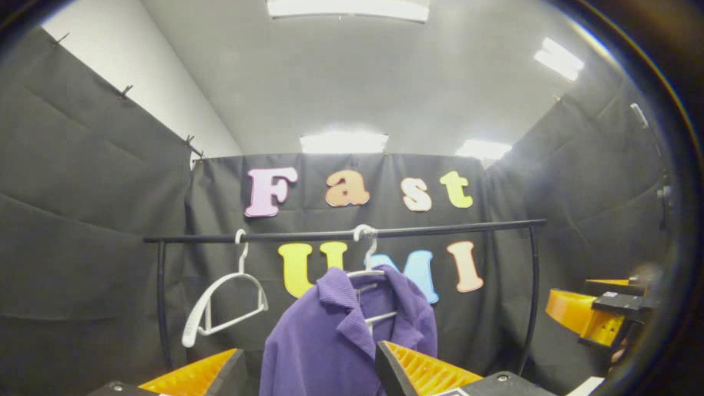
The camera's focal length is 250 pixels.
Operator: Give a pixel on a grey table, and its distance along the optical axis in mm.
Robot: I can't see the grey table here.
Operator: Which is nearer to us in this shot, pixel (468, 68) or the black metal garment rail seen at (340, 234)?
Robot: The black metal garment rail seen at (340, 234).
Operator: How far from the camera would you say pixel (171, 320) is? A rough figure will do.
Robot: Approximately 741 millimeters.
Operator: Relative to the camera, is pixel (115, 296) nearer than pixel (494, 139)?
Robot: Yes
